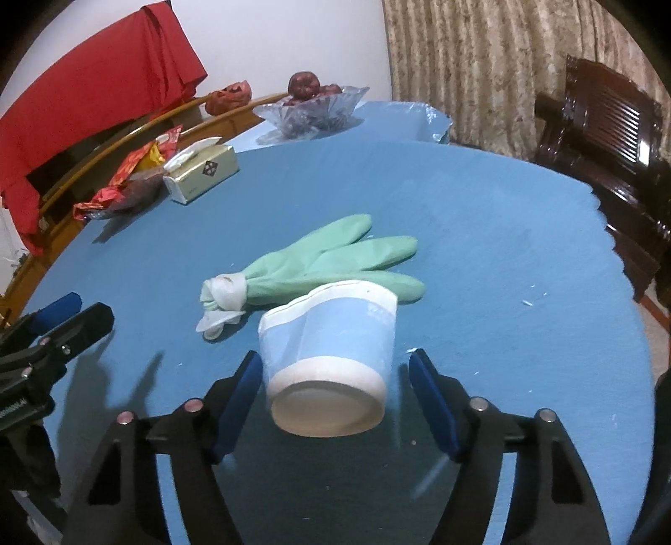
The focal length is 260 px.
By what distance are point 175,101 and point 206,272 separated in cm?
109.3

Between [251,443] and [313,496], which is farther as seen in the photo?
[251,443]

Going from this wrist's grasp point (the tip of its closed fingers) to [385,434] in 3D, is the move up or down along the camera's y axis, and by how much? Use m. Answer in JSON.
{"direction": "down", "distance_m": 0.036}

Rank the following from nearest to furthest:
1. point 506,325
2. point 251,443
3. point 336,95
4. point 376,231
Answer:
point 251,443 < point 506,325 < point 376,231 < point 336,95

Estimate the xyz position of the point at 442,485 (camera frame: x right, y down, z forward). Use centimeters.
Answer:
(5.0, 9.3, 8.6)

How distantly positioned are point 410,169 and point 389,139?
0.169 m

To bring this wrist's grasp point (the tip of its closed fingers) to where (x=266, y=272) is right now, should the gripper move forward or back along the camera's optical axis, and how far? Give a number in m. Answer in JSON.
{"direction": "forward", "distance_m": 0.035}

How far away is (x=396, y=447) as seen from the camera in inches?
4.09

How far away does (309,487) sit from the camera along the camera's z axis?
0.313 ft

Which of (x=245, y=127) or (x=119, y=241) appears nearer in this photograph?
(x=119, y=241)

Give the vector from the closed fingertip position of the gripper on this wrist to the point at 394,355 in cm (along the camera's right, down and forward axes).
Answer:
(3.1, 0.3, 0.9)

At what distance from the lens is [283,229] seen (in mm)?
242

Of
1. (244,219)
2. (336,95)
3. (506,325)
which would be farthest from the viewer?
(336,95)

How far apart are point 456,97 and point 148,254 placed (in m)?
2.207

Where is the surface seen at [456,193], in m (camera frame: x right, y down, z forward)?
(0.127, -0.096, 0.237)

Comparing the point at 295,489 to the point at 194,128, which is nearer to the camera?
the point at 295,489

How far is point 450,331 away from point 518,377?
52 mm

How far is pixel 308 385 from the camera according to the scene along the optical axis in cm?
9.3

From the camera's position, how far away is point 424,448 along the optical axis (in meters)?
0.101

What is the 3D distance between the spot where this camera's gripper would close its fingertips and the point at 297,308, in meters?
0.034

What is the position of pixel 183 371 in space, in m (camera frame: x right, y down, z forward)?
(-0.107, 0.060, 0.150)

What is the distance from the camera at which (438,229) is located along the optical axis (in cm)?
20.5

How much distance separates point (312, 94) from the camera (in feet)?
1.444

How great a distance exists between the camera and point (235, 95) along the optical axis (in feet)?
3.061

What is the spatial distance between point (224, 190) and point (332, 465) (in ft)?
1.252

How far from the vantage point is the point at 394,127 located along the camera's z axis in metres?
0.460

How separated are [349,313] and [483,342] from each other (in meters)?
0.083
